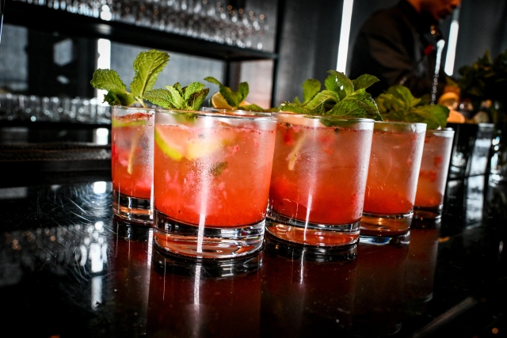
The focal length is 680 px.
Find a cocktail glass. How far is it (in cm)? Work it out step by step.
Position in the image: (211, 182)
Edges: (206, 256), (215, 114)
Span in the image = √((215 - 206)² + (256 - 114)²) = 142 px
Real span ≈ 9.8 cm
Depth = focal length · real span / span in the image = 680 · 9.8 / 142 = 46.9 cm
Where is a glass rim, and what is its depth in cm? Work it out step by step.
Position in the image: (214, 114)
Edges: (155, 109), (276, 119)
Span in the image = √((276 - 155)² + (119 - 109)²) = 121 px
Real span ≈ 8.1 cm
Depth = focal length · real span / span in the image = 680 · 8.1 / 121 = 45.5 cm
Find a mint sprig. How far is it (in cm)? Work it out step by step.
Position in the image: (339, 98)
Edges: (279, 107), (370, 95)
Span in the image = √((370 - 279)² + (107 - 95)²) = 92 px
Real span ≈ 6.9 cm
Depth = focal length · real span / span in the image = 680 · 6.9 / 92 = 51.0 cm
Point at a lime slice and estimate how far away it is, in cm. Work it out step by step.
Position in the image: (203, 148)
Edges: (186, 153), (223, 142)
Span in the image = √((223 - 186)² + (153 - 142)²) = 39 px
Real span ≈ 2.6 cm
Depth = focal length · real span / span in the image = 680 · 2.6 / 39 = 45.3 cm
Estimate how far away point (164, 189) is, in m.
0.476
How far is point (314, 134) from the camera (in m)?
0.502
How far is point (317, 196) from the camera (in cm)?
50.5
